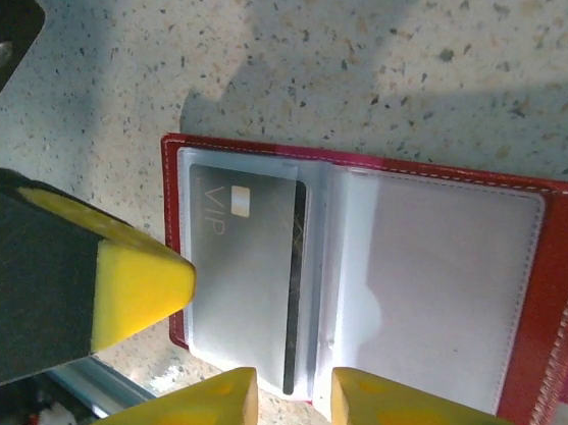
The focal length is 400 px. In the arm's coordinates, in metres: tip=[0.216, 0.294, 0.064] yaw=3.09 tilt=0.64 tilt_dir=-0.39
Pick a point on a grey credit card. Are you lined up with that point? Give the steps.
Grey credit card: pixel (247, 215)
Where the gripper would land if it went straight down: (374, 315)
Offset right in the image ≈ -0.050 m
Offset up in the image ≈ 0.028 m
Image right, in the arm's axes = (cos(yaw), sin(yaw)) = (cos(3.09), sin(3.09)) = (-0.999, 0.052)
Image up, in the arm's axes = (-sin(yaw), cos(yaw)) = (-0.052, -0.999)
Move = offset right × image right + offset up × image up = -0.050 × (-0.999, 0.052) + 0.028 × (-0.052, -0.999) = (0.048, -0.031) m
New position = tip + move = (0.216, 0.294) + (0.048, -0.031) = (0.264, 0.263) m
Length of the move = √(0.048² + (-0.031)²) = 0.057 m
Lined up (within 0.02 m)? 0.057 ≥ 0.02, so no
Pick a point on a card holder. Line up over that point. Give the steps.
Card holder: pixel (448, 278)
Where the gripper would land if it went straight down: (374, 315)
Offset right in the image ≈ 0.021 m
Offset up in the image ≈ 0.017 m
Image right, in the arm's axes = (cos(yaw), sin(yaw)) = (cos(3.09), sin(3.09)) = (-0.999, 0.052)
Image up, in the arm's axes = (-sin(yaw), cos(yaw)) = (-0.052, -0.999)
Move = offset right × image right + offset up × image up = 0.021 × (-0.999, 0.052) + 0.017 × (-0.052, -0.999) = (-0.022, -0.016) m
New position = tip + move = (0.216, 0.294) + (-0.022, -0.016) = (0.194, 0.278) m
Length of the move = √((-0.022)² + (-0.016)²) = 0.027 m
Already lined up (within 0.02 m)? 0.027 ≥ 0.02, so no
